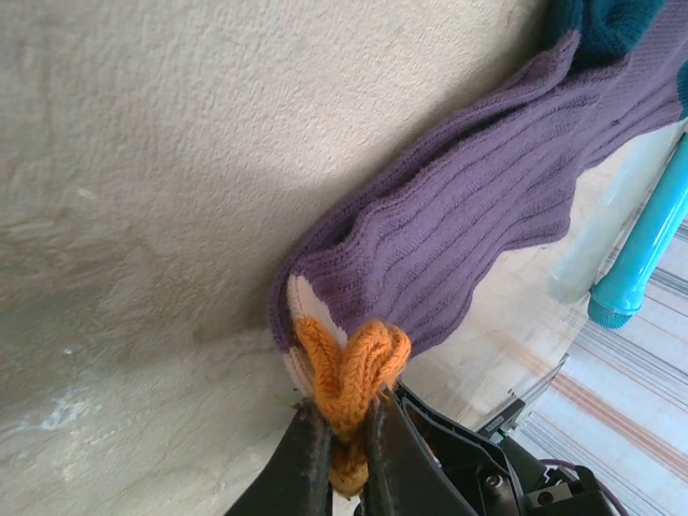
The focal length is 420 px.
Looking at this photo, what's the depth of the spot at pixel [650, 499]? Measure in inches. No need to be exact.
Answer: 25 inches
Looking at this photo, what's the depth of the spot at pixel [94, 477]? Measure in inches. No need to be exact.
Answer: 4 inches
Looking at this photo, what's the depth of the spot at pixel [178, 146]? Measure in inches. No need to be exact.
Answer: 3 inches
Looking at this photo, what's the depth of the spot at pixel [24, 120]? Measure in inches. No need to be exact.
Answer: 2 inches
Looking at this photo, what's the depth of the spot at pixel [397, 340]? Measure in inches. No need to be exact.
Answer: 4 inches
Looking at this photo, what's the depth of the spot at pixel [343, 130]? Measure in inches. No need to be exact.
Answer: 4 inches
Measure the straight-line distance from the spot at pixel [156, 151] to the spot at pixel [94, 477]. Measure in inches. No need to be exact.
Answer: 3 inches
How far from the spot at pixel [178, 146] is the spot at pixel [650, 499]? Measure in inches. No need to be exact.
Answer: 33 inches
